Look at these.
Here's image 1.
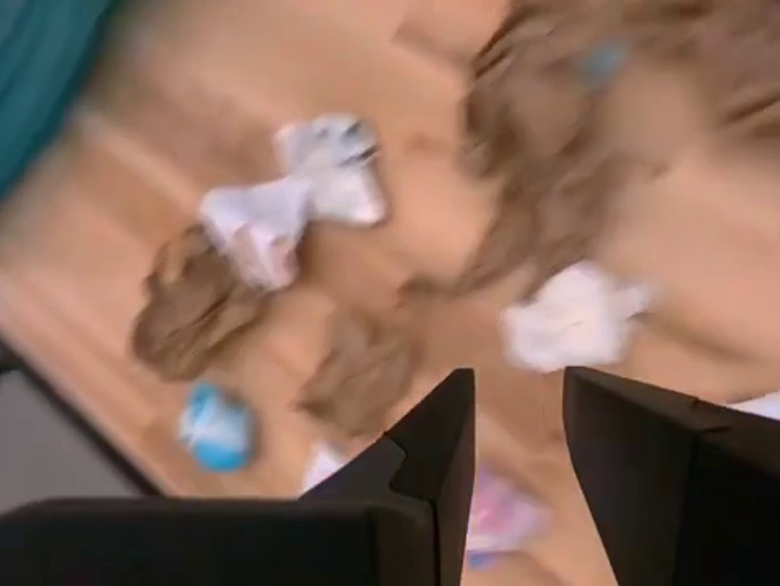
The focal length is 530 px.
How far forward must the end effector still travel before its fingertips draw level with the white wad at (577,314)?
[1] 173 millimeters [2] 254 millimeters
1
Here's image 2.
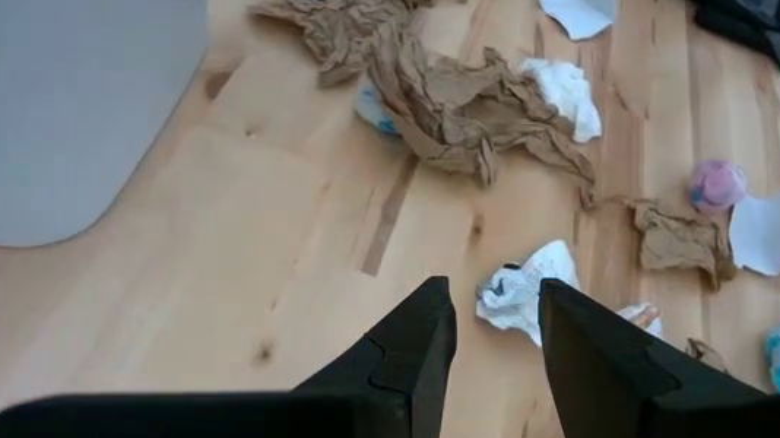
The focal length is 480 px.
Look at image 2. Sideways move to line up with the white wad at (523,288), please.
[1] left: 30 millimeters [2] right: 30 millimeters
2
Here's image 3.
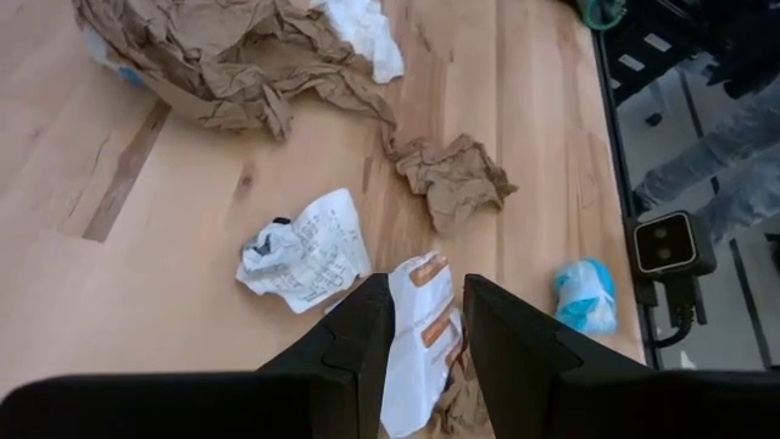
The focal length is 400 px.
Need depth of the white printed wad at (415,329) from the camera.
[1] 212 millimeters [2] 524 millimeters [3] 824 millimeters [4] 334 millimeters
1
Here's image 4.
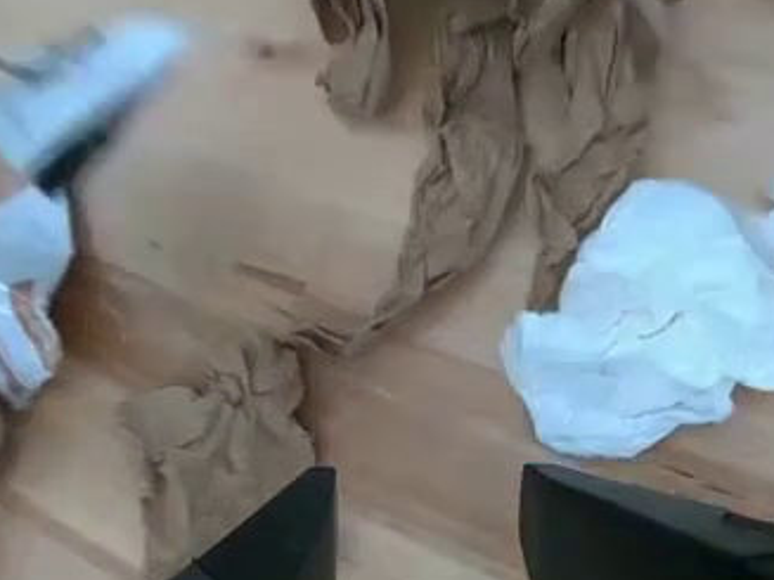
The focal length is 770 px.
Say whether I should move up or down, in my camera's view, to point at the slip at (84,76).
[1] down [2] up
2
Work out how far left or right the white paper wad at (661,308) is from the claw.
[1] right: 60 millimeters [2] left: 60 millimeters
1
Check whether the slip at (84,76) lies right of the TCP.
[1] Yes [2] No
2
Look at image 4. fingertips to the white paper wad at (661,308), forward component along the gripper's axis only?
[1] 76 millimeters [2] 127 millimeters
1
